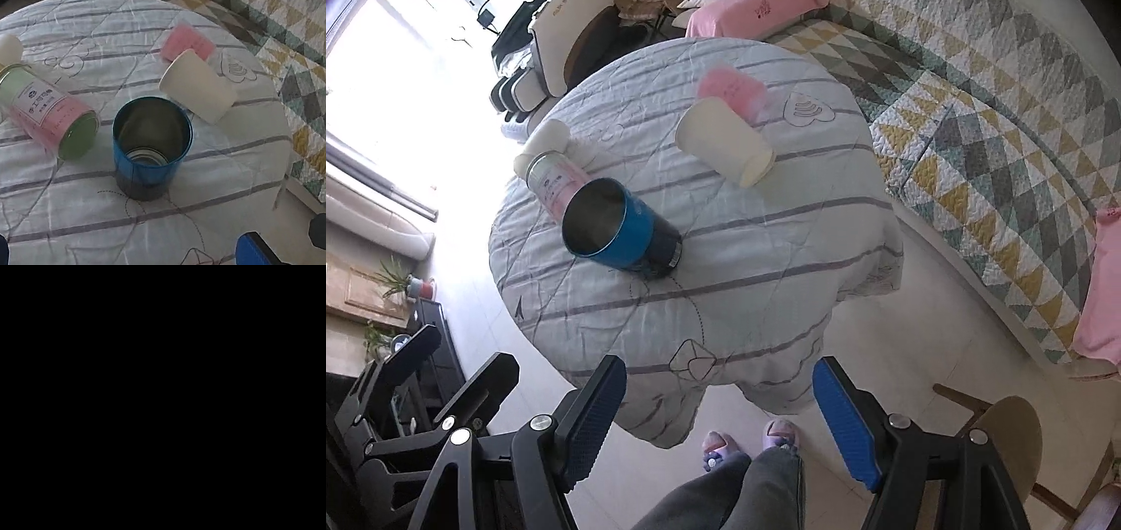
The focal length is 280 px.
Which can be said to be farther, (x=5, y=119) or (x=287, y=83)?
(x=287, y=83)

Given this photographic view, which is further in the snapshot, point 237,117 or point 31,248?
point 237,117

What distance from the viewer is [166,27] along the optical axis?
1.611 ft

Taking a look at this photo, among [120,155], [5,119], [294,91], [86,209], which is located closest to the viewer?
[120,155]

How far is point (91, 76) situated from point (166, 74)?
121 mm

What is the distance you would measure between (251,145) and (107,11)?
0.361 m

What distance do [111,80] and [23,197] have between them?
20.8 centimetres

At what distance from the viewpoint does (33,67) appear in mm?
389

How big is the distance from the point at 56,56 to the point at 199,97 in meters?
0.237

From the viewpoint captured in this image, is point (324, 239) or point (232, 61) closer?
point (324, 239)

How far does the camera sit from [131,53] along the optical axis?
43.5cm

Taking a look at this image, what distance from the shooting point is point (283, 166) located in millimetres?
374

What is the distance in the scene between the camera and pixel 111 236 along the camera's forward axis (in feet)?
0.889

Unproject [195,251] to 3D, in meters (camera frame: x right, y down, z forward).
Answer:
(0.038, 0.127, 0.278)

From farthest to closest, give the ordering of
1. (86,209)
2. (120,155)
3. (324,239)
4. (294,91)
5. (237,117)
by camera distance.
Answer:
(294,91) → (237,117) → (86,209) → (120,155) → (324,239)

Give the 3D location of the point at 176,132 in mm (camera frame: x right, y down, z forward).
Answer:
(13, 0, 253)

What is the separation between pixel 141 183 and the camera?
256 mm

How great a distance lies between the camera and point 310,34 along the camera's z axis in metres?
1.120

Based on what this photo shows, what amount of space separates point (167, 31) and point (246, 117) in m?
0.215

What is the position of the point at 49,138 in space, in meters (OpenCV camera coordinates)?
(-0.120, 0.006, 0.275)

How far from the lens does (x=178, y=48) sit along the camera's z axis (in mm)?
396

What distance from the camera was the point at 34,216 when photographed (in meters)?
0.267

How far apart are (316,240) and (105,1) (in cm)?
54.7
